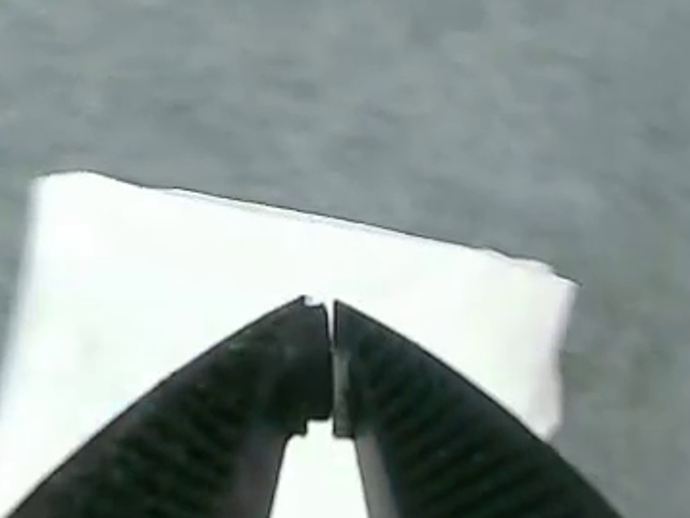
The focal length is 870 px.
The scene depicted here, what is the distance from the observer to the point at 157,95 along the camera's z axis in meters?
0.29

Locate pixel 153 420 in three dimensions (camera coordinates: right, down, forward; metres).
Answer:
(-0.023, 0.019, 0.107)

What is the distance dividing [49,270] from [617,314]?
20.3 centimetres

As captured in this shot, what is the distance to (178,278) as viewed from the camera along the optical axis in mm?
269

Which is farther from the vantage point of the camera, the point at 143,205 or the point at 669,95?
the point at 669,95

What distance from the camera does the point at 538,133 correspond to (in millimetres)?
332

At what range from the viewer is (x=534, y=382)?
28.1cm

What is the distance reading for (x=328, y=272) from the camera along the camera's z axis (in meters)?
0.28

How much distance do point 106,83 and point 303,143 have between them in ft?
0.22

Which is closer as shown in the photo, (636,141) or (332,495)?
(332,495)

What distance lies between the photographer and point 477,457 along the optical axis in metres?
0.10

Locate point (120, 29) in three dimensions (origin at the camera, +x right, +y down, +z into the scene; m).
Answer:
(-0.074, -0.076, 0.289)

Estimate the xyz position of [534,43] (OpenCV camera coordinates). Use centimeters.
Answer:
(7.5, -8.5, 33.7)

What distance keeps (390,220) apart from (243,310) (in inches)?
2.61

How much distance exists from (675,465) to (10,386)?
23.4 centimetres

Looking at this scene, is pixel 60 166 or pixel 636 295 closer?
pixel 60 166

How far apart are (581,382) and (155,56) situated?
190 mm

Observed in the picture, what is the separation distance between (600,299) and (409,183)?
3.41 inches

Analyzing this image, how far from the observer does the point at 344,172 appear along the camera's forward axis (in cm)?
30.5

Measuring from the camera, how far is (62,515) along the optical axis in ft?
0.30

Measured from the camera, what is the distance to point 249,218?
277mm
